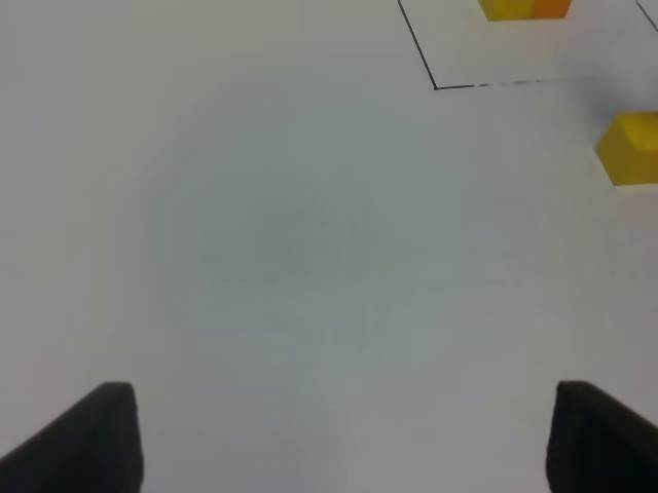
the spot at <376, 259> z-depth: 41 centimetres.
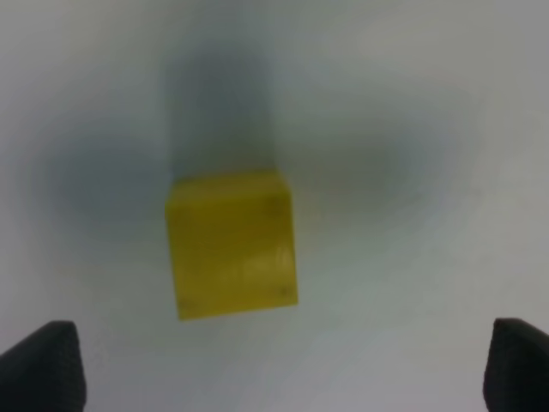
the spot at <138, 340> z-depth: 22 centimetres.
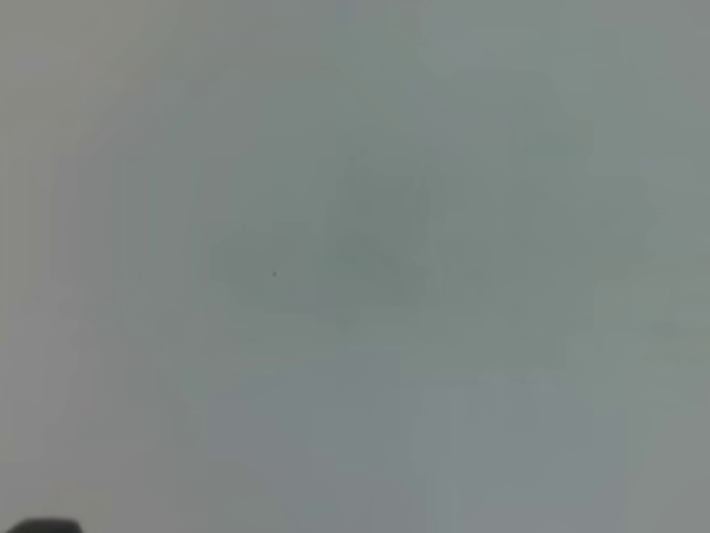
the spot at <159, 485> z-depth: 37 centimetres.
